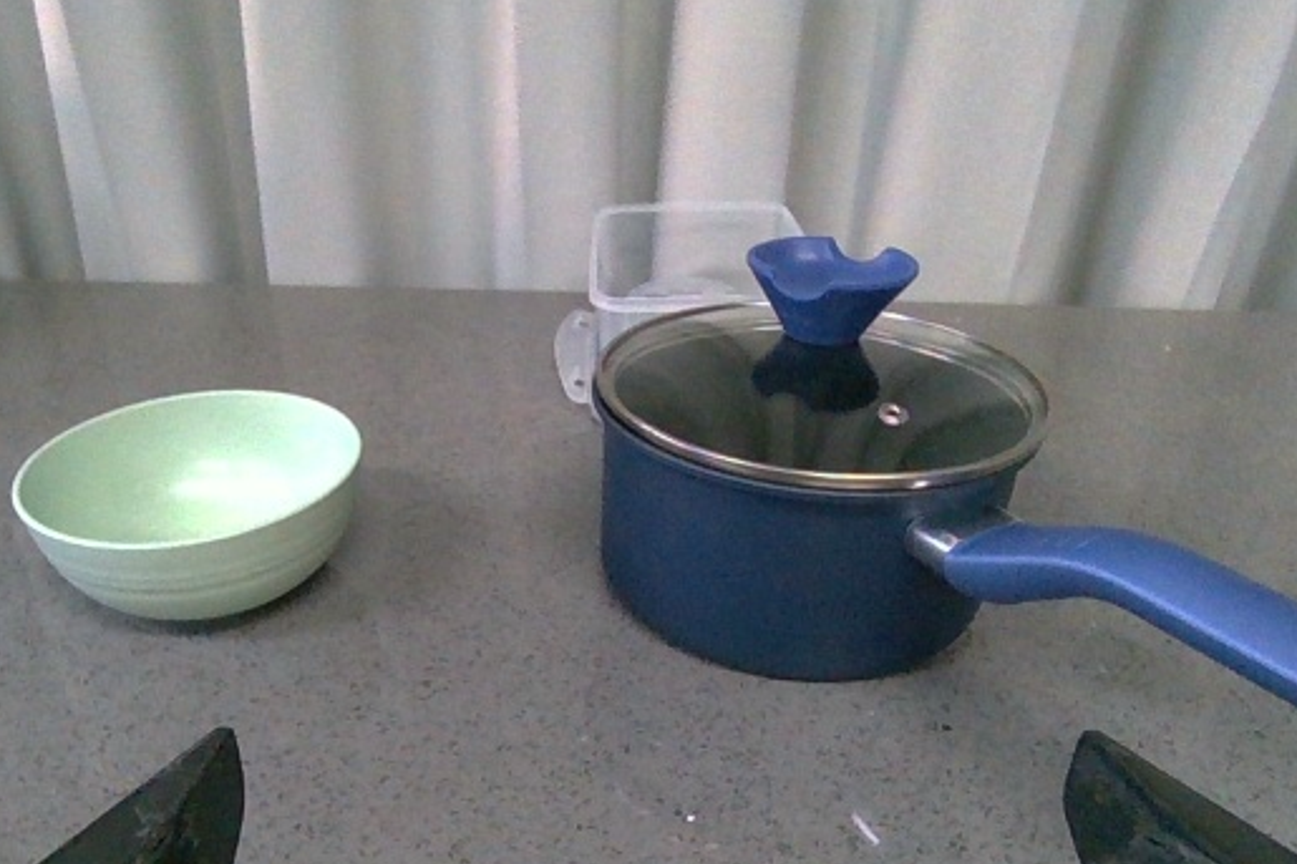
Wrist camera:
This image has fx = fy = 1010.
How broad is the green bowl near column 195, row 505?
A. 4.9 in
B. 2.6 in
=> A.
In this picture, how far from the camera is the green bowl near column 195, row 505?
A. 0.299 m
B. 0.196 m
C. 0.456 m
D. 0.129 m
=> C.
